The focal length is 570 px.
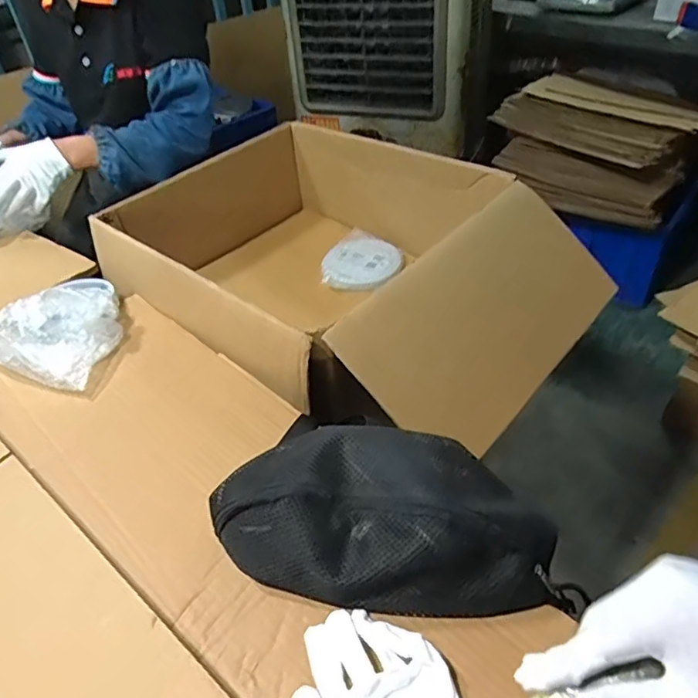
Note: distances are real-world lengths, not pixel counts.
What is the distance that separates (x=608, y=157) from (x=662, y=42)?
0.435 metres

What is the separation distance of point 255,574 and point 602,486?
947mm

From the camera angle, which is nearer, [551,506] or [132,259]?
[132,259]

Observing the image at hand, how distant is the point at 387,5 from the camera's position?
61.81 inches

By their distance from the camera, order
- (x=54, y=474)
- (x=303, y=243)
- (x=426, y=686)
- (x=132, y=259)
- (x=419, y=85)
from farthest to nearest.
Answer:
1. (x=419, y=85)
2. (x=303, y=243)
3. (x=132, y=259)
4. (x=54, y=474)
5. (x=426, y=686)

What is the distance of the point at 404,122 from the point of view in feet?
5.642

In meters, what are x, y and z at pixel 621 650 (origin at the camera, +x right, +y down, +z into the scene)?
(0.143, 0.157, 0.296)

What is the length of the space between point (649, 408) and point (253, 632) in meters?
1.261

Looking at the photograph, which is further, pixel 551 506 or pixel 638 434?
pixel 638 434

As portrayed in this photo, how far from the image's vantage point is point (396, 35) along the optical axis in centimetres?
158.3

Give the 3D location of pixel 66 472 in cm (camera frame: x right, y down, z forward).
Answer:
(-28.1, 12.3, 56.3)

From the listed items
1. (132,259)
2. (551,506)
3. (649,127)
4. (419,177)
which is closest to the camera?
(132,259)

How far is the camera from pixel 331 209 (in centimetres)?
107.4

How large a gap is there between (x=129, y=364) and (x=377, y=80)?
134.7cm

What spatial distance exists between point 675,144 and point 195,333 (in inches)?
48.23

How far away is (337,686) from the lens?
1.299ft

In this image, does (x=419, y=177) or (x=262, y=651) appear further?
(x=419, y=177)

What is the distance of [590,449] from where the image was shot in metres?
1.212

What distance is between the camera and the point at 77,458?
57.8 cm

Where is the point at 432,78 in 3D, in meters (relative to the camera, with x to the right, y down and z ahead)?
(0.234, -0.763, 1.598)

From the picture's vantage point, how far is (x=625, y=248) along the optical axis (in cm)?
150.5

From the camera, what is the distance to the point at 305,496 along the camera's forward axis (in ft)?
1.469

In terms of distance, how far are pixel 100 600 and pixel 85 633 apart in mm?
24
